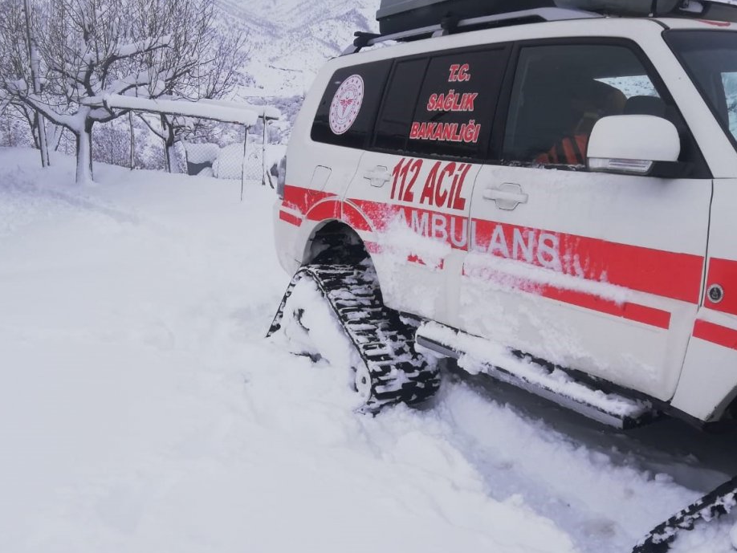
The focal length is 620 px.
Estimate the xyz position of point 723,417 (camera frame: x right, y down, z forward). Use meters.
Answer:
(1.34, 0.54, 2.44)

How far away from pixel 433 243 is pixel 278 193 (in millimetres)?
1945

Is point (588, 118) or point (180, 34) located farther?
point (180, 34)

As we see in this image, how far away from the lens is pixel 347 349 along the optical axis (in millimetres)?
3906

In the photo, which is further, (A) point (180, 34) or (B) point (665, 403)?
(A) point (180, 34)

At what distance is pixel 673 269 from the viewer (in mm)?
2458

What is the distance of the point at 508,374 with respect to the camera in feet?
10.1

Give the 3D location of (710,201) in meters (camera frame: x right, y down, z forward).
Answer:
(1.23, -0.26, 2.38)

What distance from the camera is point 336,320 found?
4003 millimetres

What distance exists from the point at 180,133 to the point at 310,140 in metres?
29.8

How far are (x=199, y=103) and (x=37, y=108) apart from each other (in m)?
5.13

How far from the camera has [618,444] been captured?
3.50 m

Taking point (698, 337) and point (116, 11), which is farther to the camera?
point (116, 11)

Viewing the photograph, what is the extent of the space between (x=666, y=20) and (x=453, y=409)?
2297mm

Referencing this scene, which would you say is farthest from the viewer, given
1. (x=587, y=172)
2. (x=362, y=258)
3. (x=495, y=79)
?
(x=362, y=258)

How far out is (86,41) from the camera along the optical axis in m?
18.7

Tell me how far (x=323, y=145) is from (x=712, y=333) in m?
2.82

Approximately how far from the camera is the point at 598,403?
8.90ft

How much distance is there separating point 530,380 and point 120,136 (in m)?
64.0

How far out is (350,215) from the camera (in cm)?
403

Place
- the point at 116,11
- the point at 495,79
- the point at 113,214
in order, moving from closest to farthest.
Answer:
the point at 495,79
the point at 113,214
the point at 116,11

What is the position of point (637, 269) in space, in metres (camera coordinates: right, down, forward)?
(1.06, -0.02, 2.57)

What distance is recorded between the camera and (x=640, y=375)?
8.46 ft
